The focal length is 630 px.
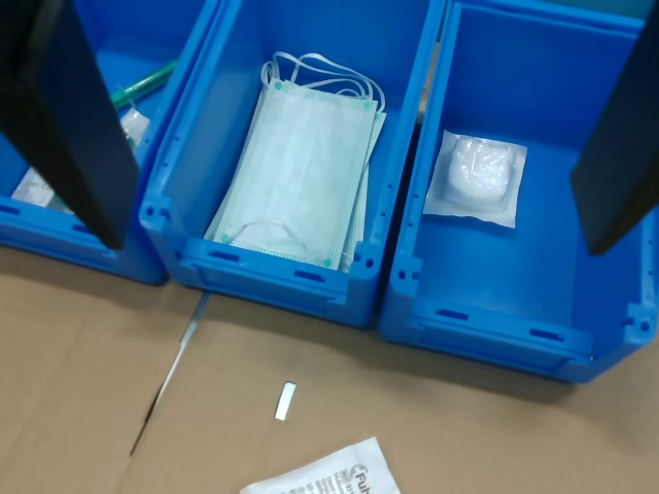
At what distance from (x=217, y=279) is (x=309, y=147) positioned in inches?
5.60

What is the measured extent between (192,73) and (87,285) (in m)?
0.179

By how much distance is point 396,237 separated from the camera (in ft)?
1.334

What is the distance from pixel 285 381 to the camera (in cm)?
44.2

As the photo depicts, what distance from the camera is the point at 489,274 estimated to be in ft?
1.602

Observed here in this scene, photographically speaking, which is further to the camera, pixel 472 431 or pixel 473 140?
pixel 473 140

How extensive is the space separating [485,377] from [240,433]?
17.4 centimetres

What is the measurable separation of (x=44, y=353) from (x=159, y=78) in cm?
25.3

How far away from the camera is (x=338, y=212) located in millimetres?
493

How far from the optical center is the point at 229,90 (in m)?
0.469

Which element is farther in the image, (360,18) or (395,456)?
(360,18)

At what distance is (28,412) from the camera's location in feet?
1.380

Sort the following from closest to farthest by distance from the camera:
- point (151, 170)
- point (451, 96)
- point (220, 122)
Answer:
point (151, 170) < point (220, 122) < point (451, 96)

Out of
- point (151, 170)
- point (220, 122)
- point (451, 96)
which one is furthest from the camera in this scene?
point (451, 96)

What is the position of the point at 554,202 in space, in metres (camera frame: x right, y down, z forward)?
(0.180, -0.035, 0.519)

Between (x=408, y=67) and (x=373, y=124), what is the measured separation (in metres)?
0.053

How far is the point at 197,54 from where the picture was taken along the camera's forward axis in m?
0.431

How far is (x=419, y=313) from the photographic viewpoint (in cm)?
41.0

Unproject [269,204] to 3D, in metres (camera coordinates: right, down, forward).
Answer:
(-0.049, -0.032, 0.491)

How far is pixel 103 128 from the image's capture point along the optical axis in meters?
0.107

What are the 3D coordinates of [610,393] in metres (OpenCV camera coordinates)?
(0.193, 0.103, 0.446)

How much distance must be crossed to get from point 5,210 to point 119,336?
117 millimetres
